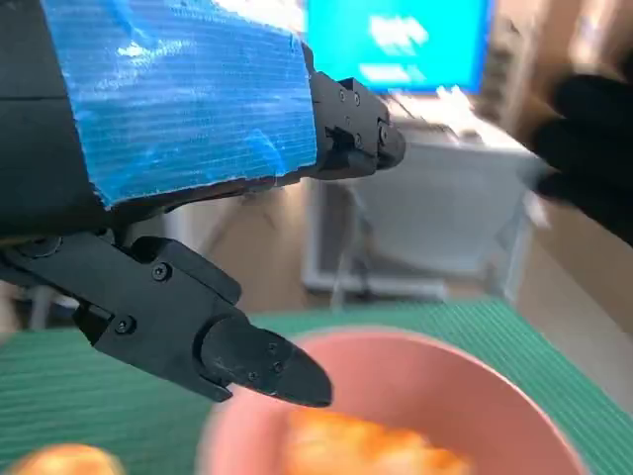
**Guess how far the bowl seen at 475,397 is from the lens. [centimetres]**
26.3 centimetres

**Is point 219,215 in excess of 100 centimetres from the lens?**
yes

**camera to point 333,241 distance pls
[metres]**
1.491 metres

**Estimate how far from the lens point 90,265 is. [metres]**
0.072 metres

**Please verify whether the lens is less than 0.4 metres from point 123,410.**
yes

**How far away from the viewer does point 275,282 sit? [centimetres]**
172.6 centimetres

